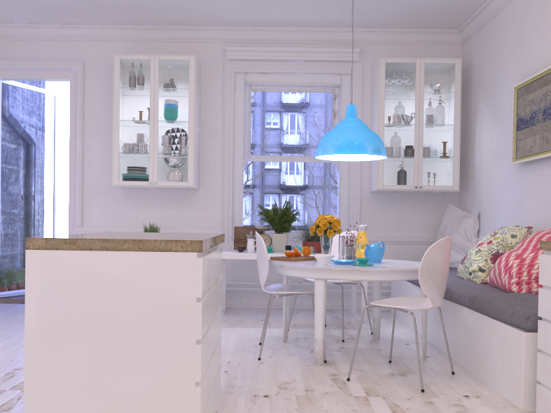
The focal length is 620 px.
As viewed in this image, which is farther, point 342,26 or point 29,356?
point 342,26

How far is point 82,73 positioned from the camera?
650 cm

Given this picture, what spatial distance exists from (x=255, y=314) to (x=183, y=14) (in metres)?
3.03

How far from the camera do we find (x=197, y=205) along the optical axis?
6.54 m

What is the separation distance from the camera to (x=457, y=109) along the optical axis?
6.20 meters

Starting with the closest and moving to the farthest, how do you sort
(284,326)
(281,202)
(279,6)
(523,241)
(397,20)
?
(523,241)
(284,326)
(279,6)
(397,20)
(281,202)

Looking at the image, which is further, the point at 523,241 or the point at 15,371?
the point at 523,241

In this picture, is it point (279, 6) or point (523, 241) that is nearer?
point (523, 241)

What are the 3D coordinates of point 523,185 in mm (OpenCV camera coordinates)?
(1954, -167, 4954)

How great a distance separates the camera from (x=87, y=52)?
258 inches

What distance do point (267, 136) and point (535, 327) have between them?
4.12m

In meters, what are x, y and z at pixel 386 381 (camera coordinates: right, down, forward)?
(0.64, 1.01, 3.57)

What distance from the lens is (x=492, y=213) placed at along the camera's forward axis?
18.4ft

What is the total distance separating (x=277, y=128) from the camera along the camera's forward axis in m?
6.71

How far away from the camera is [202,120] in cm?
656

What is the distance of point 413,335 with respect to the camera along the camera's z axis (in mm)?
5044

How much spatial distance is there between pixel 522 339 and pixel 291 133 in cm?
405

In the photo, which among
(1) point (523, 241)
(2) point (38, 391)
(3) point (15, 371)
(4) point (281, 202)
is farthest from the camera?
(4) point (281, 202)

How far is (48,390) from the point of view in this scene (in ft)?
7.38

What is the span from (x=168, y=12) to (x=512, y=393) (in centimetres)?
468

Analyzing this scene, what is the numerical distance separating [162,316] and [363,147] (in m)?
2.66

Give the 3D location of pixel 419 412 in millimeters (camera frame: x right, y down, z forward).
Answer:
(695, 998, 2989)

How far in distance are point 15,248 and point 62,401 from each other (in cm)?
520
